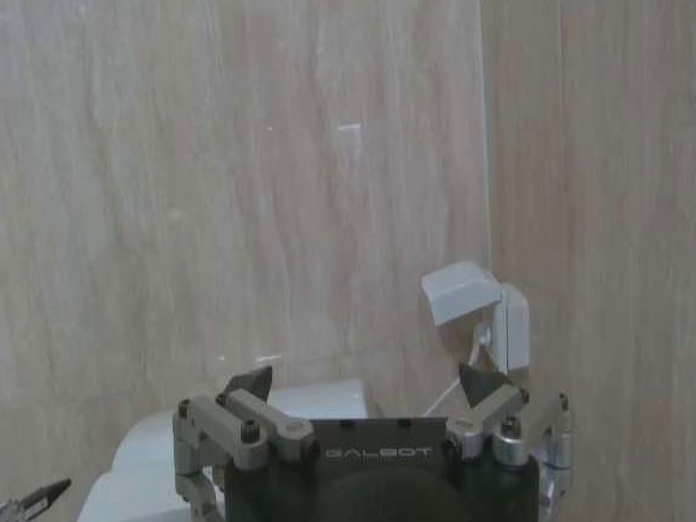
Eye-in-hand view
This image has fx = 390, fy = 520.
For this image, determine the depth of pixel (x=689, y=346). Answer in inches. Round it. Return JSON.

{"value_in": 13}

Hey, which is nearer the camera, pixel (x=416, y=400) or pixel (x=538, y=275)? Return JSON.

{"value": "pixel (x=538, y=275)"}

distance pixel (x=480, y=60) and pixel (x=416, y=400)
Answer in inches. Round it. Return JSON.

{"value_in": 20}

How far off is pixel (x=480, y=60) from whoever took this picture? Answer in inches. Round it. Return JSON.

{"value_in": 28}

